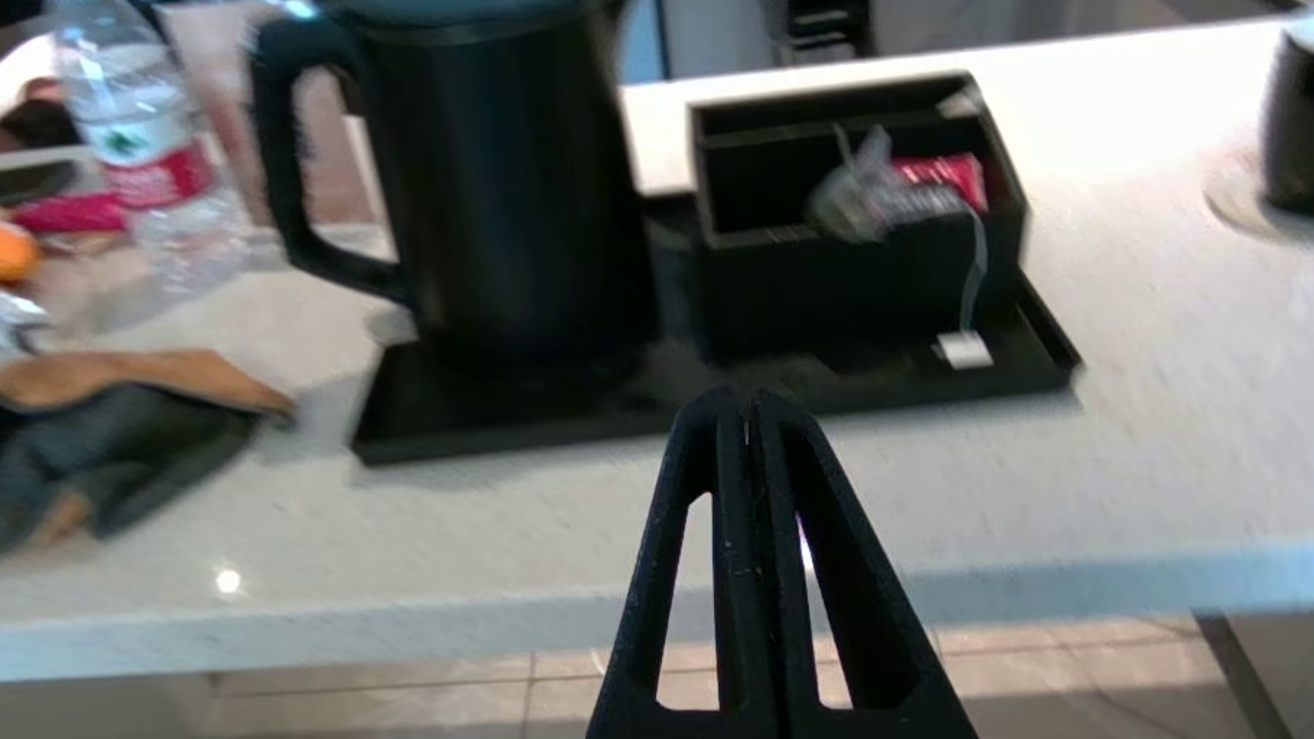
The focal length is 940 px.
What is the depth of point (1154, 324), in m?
0.490
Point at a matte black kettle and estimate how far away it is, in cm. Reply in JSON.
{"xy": [472, 39], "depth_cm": 39.1}
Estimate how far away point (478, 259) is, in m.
0.456
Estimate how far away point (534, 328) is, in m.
0.483
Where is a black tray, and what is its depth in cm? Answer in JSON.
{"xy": [434, 414], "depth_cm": 49.1}
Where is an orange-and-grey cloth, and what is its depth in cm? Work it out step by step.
Position in the image: (94, 436)
Edge pixels: (2, 367), (59, 537)
Apparent span = sqrt((59 - 2)^2 + (537 - 367)^2) = 179 px
Real span: about 9.1 cm
Distance = focal length * real span / apparent span = 940 * 9.1 / 179 = 47.8 cm
